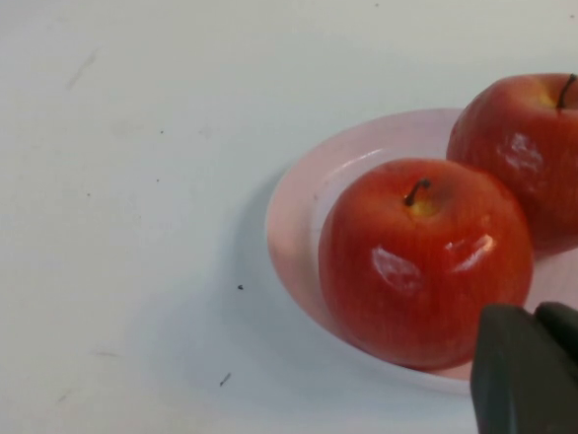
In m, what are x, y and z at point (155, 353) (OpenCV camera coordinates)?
(-0.059, 0.060, 0.265)

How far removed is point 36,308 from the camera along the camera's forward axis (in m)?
0.291

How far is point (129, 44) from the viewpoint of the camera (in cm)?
50.4

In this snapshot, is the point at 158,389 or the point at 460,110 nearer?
the point at 158,389

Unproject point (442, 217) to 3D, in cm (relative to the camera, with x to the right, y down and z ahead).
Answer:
(5.3, 0.0, 20.6)

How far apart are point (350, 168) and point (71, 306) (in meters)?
0.166

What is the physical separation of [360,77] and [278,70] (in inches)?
2.46

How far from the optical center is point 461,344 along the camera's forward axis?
0.206 m

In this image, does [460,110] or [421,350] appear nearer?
[421,350]

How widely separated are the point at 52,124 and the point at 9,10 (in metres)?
0.239

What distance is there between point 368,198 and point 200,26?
0.353m

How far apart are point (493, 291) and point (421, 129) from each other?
17.3 centimetres

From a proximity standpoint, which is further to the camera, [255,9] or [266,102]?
[255,9]

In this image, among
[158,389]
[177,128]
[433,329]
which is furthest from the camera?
[177,128]

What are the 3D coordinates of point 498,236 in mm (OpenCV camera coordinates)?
(71, 7, 203)

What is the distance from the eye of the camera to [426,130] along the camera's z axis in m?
0.355

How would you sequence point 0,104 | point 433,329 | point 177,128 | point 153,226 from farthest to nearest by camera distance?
1. point 0,104
2. point 177,128
3. point 153,226
4. point 433,329

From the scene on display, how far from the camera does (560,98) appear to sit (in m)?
0.254

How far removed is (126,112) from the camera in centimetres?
42.2

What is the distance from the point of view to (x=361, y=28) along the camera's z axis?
0.489 meters

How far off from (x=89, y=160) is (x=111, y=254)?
9.4cm

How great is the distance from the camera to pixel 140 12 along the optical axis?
1.812ft

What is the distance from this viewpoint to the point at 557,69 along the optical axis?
0.413 m
